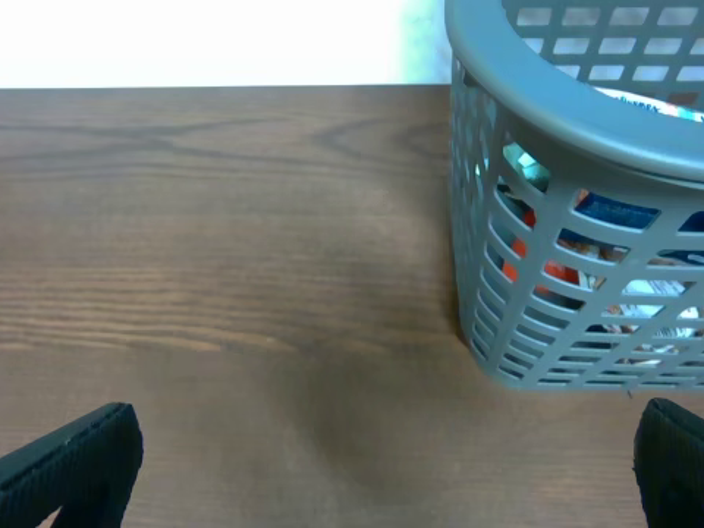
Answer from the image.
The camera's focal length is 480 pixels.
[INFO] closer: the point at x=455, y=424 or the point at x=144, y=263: point at x=455, y=424
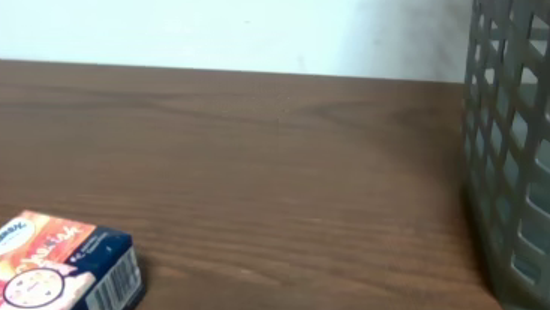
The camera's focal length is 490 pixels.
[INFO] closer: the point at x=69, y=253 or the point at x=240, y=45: point at x=69, y=253
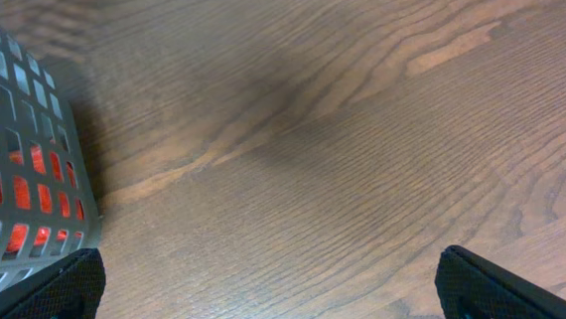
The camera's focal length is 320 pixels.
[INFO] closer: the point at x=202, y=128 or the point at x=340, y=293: point at x=340, y=293
